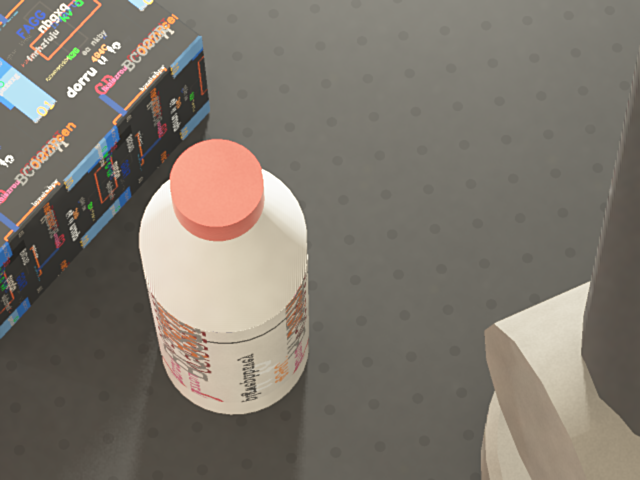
> What is the true 3D distance from the bottle at (227, 279) to the spot at pixel (52, 37)? No need to be exact.
147 mm
> i need the depth for the bottle at (227, 279)
No need to be exact.
776 mm
> is the camera less than 550 mm away from the spot at pixel (52, 37)
no
